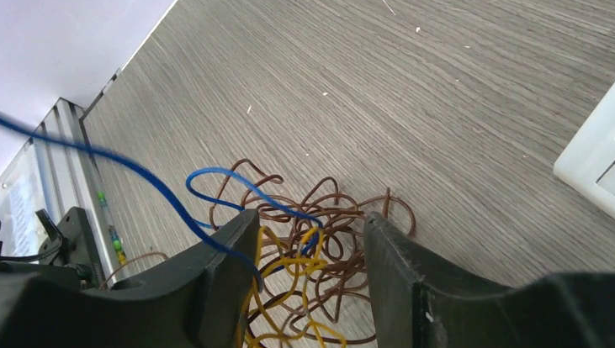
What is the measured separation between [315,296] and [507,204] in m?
0.114

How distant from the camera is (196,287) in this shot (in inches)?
2.93

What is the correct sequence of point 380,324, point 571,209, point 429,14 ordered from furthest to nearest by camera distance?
point 429,14 > point 571,209 > point 380,324

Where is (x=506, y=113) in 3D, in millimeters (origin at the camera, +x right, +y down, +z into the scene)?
(104, -32, 186)

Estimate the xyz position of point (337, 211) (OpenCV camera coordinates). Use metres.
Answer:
(0.018, 0.022, 0.216)

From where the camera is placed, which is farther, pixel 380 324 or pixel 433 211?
pixel 433 211

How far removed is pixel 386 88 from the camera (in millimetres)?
230

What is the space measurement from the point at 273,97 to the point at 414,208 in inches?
5.67

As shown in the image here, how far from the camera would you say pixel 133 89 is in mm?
408

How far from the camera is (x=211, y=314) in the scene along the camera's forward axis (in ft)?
0.271

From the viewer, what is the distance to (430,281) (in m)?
0.076

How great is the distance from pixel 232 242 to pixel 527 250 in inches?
5.29

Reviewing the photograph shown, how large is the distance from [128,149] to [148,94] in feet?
0.203

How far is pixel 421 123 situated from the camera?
0.686 feet

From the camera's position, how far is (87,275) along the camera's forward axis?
1.043 ft

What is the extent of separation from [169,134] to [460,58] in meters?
0.257

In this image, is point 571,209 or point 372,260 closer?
point 372,260

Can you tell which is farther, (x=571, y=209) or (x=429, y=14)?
(x=429, y=14)

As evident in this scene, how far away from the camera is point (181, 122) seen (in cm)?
33.7

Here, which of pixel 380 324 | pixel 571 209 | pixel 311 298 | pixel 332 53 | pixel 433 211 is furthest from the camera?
pixel 332 53

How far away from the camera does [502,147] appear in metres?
0.181

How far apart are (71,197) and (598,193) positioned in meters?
0.451

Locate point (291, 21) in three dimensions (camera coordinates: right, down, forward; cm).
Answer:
(-1.3, -12.6, 30.0)
